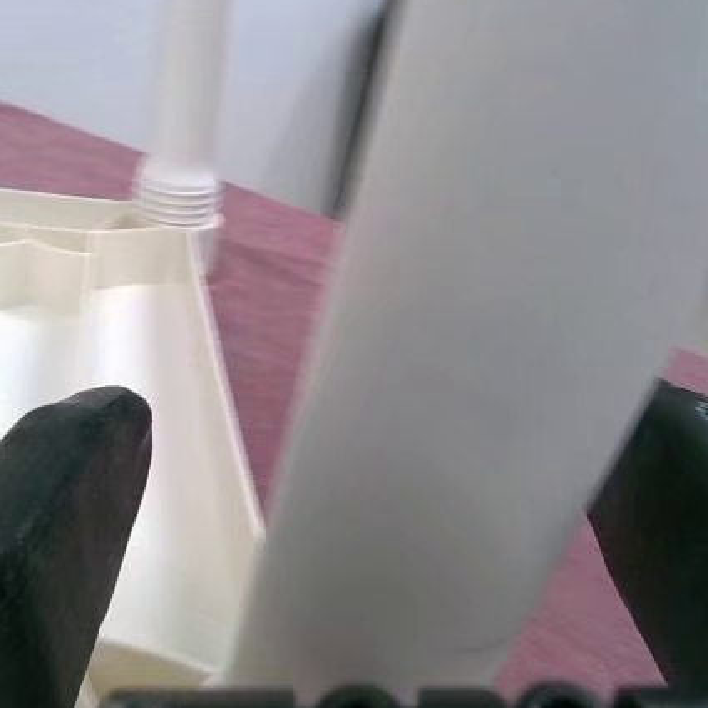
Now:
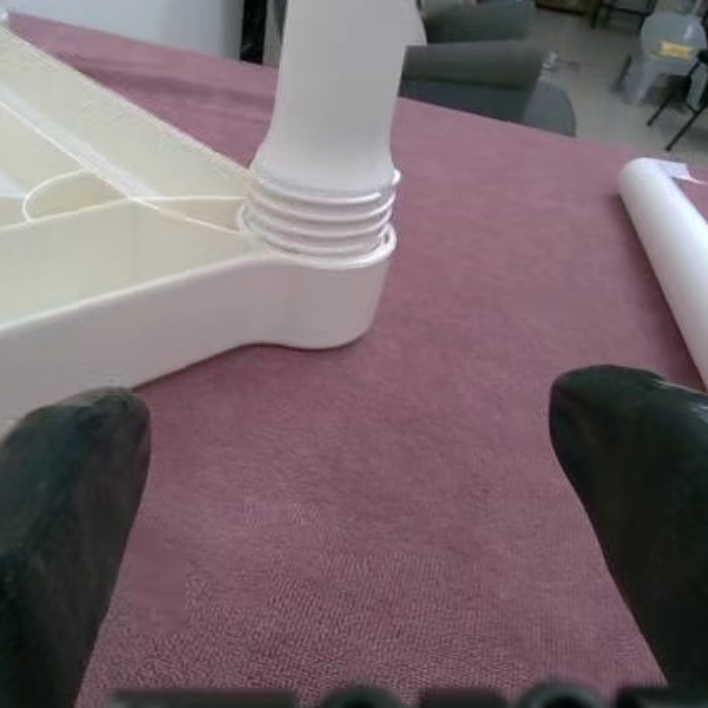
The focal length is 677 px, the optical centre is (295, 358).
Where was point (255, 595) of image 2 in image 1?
out of view
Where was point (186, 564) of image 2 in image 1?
out of view
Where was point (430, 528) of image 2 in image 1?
out of view
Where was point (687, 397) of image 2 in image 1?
on the gripper
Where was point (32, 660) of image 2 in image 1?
on the gripper
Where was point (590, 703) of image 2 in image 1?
on the gripper
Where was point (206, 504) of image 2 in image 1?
out of view
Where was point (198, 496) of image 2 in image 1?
out of view
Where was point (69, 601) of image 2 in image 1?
on the gripper
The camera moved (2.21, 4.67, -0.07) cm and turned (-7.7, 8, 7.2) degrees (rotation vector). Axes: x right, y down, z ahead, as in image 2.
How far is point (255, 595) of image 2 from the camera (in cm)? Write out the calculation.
Same point in image 1: out of view, so can't triangulate
Estimated depth ≈ 15.7 cm
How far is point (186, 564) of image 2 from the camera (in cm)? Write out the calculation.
Same point in image 1: out of view, so can't triangulate
Estimated depth ≈ 16.1 cm
